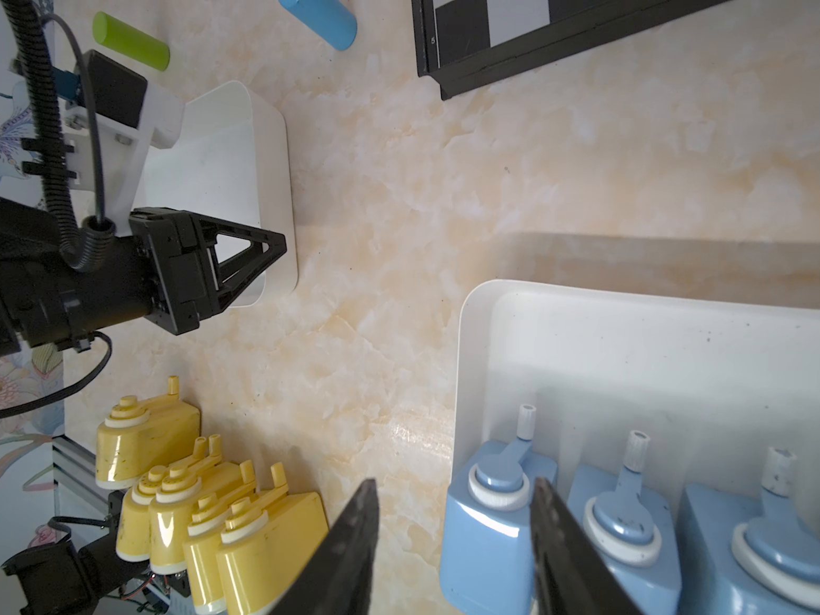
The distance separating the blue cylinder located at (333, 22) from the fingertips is 332 millimeters.
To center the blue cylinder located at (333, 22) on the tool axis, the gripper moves 99 millimeters left and 150 millimeters up.
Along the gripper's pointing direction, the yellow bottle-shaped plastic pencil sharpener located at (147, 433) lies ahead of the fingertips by 215 millimeters.
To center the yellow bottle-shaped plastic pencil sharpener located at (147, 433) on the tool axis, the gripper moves 330 millimeters left and 194 millimeters down.
